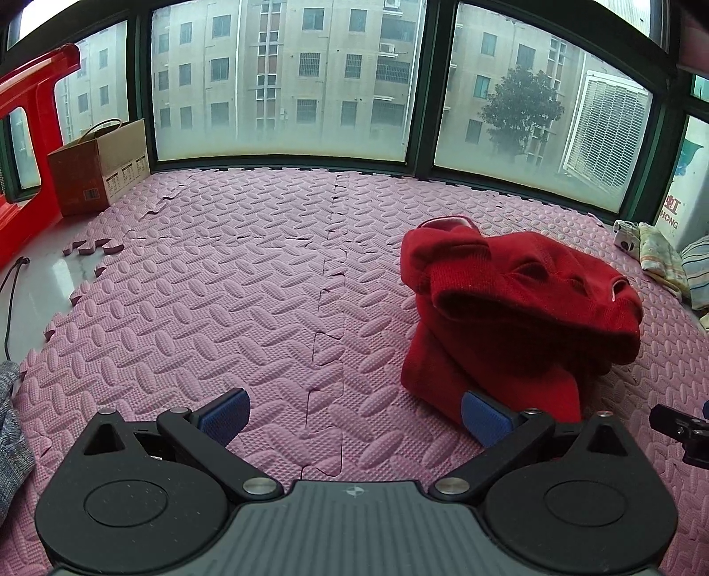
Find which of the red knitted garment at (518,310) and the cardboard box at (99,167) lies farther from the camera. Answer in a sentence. Between the red knitted garment at (518,310) and the cardboard box at (99,167), the one lying at greater depth is the cardboard box.
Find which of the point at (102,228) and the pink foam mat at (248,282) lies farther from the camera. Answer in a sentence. Between the point at (102,228) and the pink foam mat at (248,282), the one lying at greater depth is the point at (102,228).
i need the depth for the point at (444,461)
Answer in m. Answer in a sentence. The point at (444,461) has a depth from the camera of 0.181 m.
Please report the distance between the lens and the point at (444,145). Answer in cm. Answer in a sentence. Measured from the camera, the point at (444,145) is 60.4 cm away.
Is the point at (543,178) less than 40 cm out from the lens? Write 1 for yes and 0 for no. 0
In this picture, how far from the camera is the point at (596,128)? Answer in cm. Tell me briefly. The depth of the point at (596,128) is 53.1 cm.
